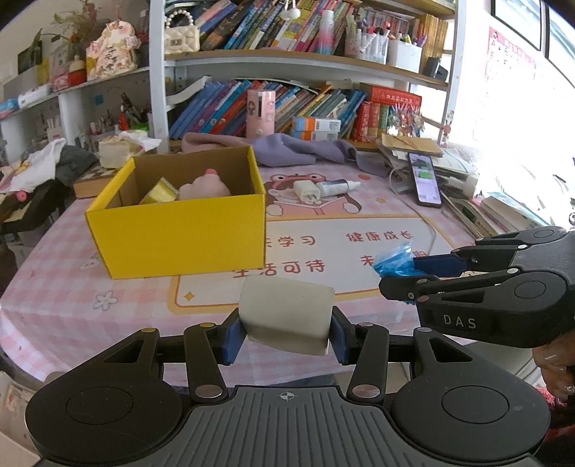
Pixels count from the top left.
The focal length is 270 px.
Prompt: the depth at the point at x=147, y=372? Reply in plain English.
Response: I'd estimate 63 mm.

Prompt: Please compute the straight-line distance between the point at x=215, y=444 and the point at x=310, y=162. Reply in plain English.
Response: roughly 739 mm

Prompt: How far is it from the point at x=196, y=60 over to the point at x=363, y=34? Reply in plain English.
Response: Close to 515 mm.

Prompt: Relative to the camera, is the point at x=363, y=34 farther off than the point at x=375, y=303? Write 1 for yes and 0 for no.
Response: 1

